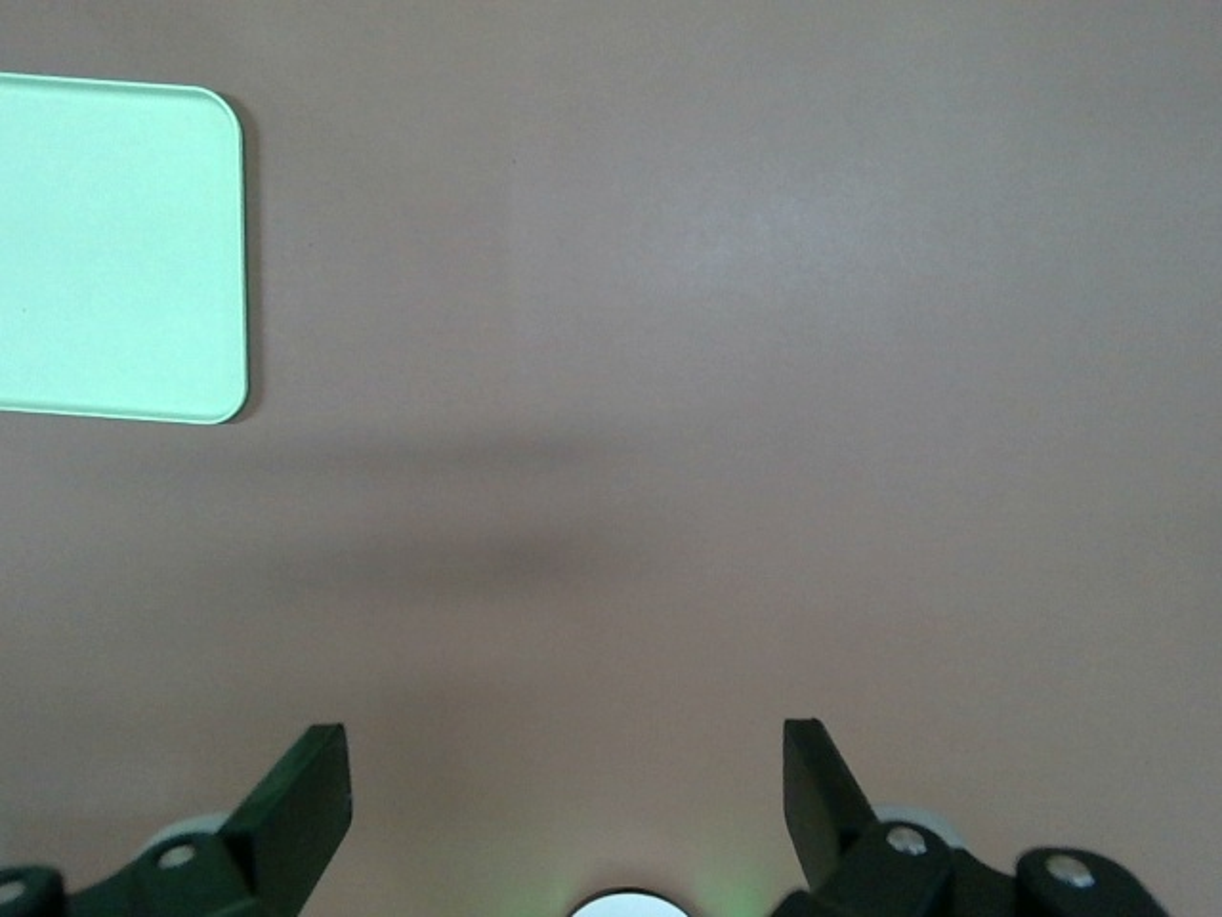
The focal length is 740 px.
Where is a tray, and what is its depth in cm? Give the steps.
Pixel: (121, 172)
Endpoints: (124, 83), (124, 417)
Size in the image = 417 − 83 = 334 px
True size ≈ 26.7 cm
Depth = focal length × true size ÷ size in the image = 740 × 26.7 ÷ 334 = 59.2 cm
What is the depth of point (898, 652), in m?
0.648
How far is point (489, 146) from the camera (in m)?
0.580
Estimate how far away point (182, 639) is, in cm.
67.0
